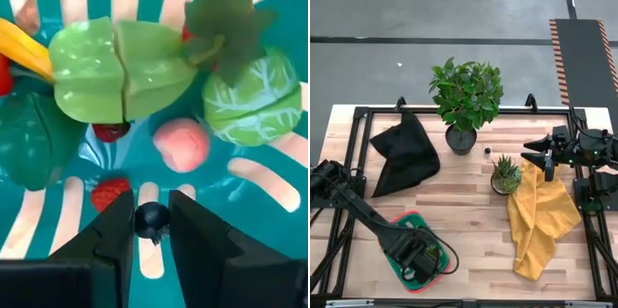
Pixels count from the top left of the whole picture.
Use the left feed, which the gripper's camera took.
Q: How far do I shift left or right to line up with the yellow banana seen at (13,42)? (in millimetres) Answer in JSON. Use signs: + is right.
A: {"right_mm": -73}
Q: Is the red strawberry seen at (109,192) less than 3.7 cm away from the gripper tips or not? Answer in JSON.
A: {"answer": false}
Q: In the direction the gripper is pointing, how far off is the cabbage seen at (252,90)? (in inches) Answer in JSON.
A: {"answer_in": 1.5}
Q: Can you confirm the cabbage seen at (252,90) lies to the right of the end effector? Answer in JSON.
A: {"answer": true}
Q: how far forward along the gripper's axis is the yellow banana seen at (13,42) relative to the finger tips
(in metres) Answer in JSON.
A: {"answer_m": 0.064}
